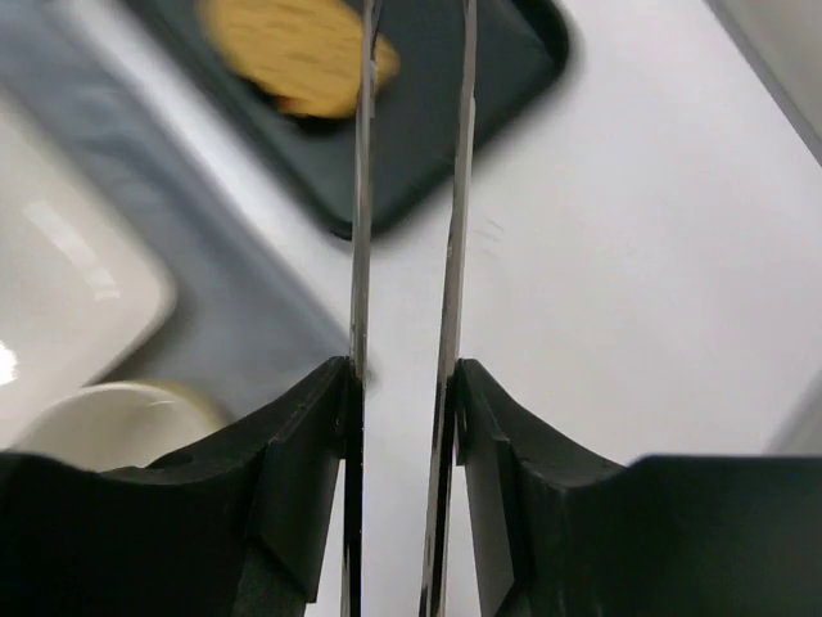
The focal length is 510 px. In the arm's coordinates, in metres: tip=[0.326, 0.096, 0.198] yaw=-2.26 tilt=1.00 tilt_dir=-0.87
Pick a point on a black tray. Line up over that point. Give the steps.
Black tray: pixel (523, 32)
Spot straight below the gripper: (339, 362)
Error right in the picture ≈ 0.131 m
Error up in the picture ≈ 0.249 m
Picture right, in the arm's axes = (cos(yaw), sin(yaw)) = (cos(-2.26), sin(-2.26)) = (-0.636, -0.772)
Picture up, in the arm's axes = (-sin(yaw), cos(yaw)) = (0.772, -0.636)
Move = error right * picture right + error up * picture up = 0.131 * (-0.636, -0.772) + 0.249 * (0.772, -0.636) = (0.109, -0.259) m
Goal = tip + move = (0.326, 0.096) + (0.109, -0.259) = (0.435, -0.163) m
Distance to move = sqrt(0.109^2 + (-0.259)^2) = 0.281 m
Lined up already (within 0.02 m)? 0.281 >= 0.02, so no
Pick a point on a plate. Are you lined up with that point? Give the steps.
Plate: pixel (84, 289)
Spot straight below the gripper: (339, 362)
Error right in the picture ≈ -0.142 m
Error up in the picture ≈ 0.039 m
Picture right, in the arm's axes = (cos(yaw), sin(yaw)) = (cos(-2.26), sin(-2.26)) = (-0.636, -0.772)
Picture up, in the arm's axes = (-sin(yaw), cos(yaw)) = (0.772, -0.636)
Move = error right * picture right + error up * picture up = -0.142 * (-0.636, -0.772) + 0.039 * (0.772, -0.636) = (0.120, 0.085) m
Goal = tip + move = (0.326, 0.096) + (0.120, 0.085) = (0.446, 0.181) m
Distance to move = sqrt(0.120^2 + 0.085^2) = 0.147 m
Lined up (within 0.02 m)? 0.147 >= 0.02, so no
